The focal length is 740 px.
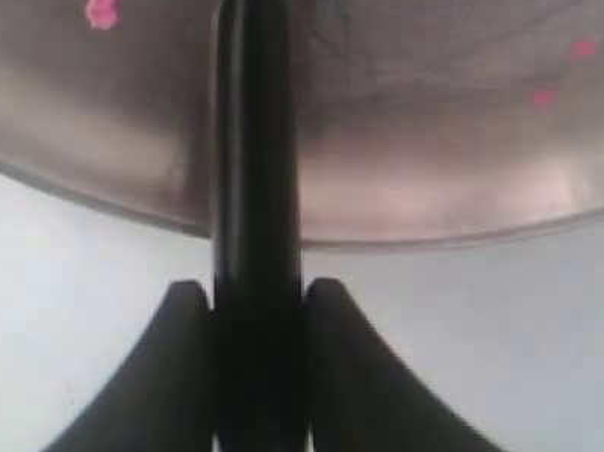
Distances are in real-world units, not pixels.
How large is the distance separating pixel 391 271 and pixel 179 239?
49 mm

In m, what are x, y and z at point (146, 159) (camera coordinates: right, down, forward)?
(-0.031, -0.013, 0.147)

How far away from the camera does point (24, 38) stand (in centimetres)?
13.5

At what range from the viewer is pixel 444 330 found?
18.3 cm

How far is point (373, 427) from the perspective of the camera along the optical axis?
8.0cm

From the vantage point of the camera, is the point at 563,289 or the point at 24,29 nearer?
the point at 24,29

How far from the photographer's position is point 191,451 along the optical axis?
0.077 metres

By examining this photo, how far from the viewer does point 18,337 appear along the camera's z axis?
0.599ft

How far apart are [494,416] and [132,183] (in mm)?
111

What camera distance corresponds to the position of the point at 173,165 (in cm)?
14.8

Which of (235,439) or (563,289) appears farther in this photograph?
(563,289)

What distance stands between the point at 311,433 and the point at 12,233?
4.41 inches

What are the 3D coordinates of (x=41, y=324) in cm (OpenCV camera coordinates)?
(-6.4, 2.4, 18.1)

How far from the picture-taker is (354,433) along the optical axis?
0.081 meters

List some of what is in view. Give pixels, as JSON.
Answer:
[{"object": "plate", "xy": [441, 151]}]

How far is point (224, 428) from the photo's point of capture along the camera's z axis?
0.081m

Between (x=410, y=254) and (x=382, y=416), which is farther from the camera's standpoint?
(x=410, y=254)
